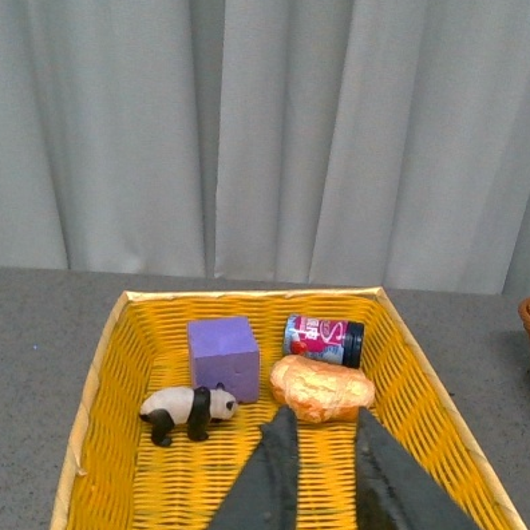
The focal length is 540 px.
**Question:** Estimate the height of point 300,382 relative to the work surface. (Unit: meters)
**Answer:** roughly 0.054 m

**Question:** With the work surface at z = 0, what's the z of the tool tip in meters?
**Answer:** roughly 0.275 m

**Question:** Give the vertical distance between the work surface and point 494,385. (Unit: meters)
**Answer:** roughly 0.000 m

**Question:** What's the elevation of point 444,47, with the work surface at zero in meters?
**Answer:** roughly 0.291 m

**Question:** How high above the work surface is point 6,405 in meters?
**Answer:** roughly 0.000 m

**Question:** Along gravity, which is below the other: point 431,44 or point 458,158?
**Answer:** point 458,158

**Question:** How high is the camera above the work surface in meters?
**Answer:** roughly 0.346 m

